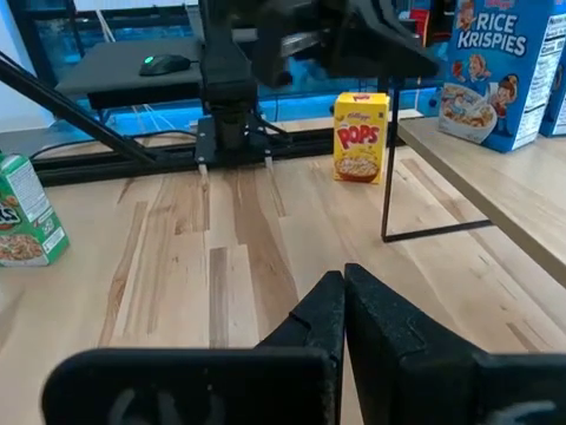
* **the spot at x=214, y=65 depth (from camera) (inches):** 21.9
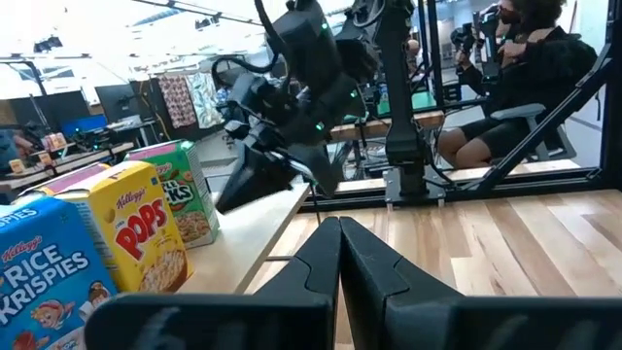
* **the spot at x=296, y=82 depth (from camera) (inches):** 13.5
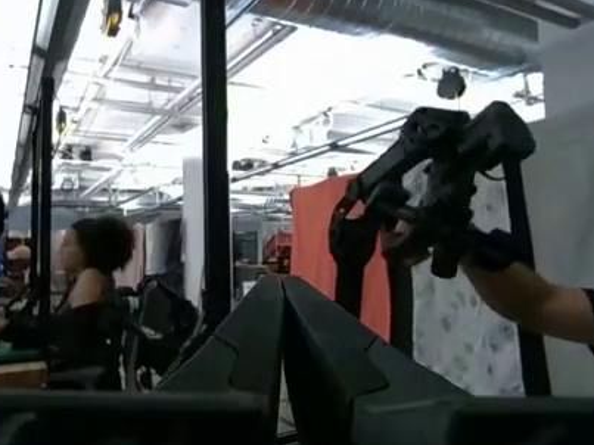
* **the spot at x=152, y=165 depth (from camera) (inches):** 205.8
